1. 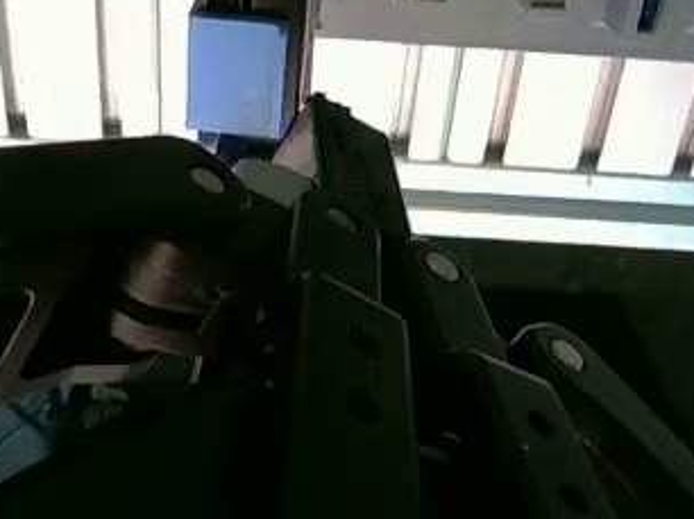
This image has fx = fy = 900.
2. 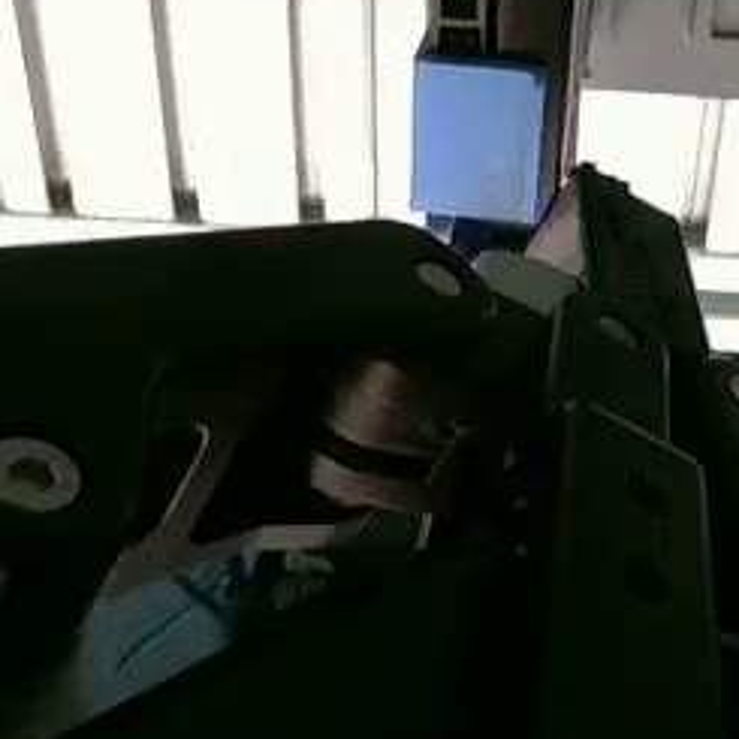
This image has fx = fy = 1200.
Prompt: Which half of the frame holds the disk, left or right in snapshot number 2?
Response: right

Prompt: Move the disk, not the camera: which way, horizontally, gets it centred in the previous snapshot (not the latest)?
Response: right

